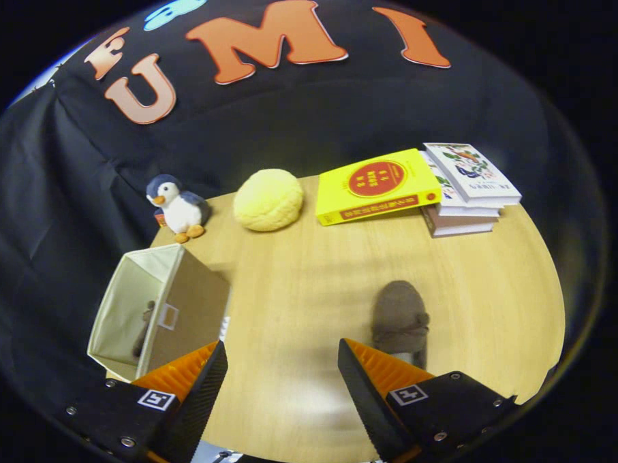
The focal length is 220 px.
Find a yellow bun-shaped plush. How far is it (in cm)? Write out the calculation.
Location: (266, 205)
Endpoints: (234, 200), (302, 200)
Span in pixels = 302 − 234 = 68 px
Actual span ≈ 15.5 cm
Depth = focal length × actual span ÷ span in pixels = 220 × 15.5 ÷ 68 = 50.1 cm
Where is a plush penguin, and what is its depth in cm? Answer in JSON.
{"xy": [184, 206], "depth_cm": 57.6}
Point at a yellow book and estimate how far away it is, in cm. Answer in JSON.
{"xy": [388, 182], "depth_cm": 40.0}
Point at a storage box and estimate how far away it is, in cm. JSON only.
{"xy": [197, 297], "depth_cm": 36.1}
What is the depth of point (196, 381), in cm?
8.9
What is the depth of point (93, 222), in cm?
75.2
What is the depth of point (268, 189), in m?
0.456
